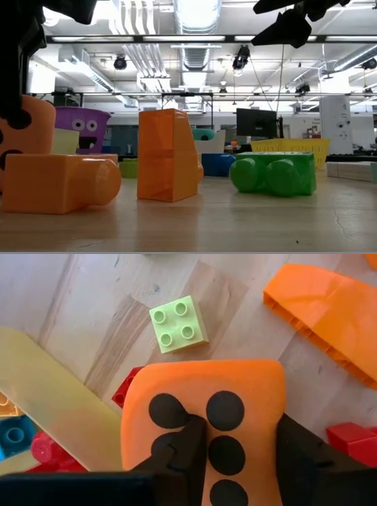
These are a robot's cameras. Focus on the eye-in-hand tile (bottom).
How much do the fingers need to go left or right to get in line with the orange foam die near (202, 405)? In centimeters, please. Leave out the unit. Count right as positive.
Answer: -1.5
